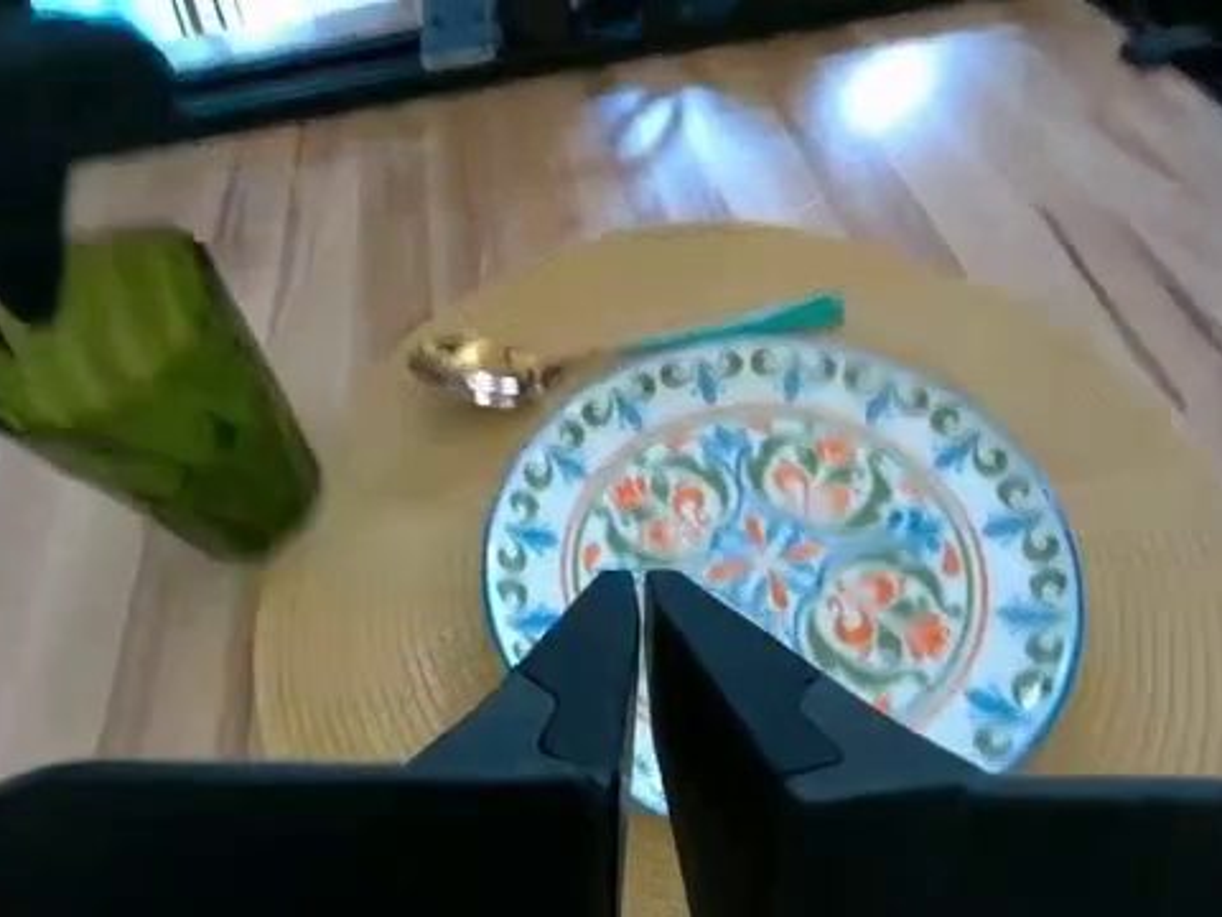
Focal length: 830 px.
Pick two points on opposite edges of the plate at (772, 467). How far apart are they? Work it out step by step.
Real span ≈ 20.1 cm
Edge pixels: (513, 467), (1079, 594)
Span in pixels = √((1079 − 513)² + (594 − 467)²) = 580 px
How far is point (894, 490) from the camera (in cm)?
30.7
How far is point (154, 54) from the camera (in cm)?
20.8
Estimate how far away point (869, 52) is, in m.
0.503
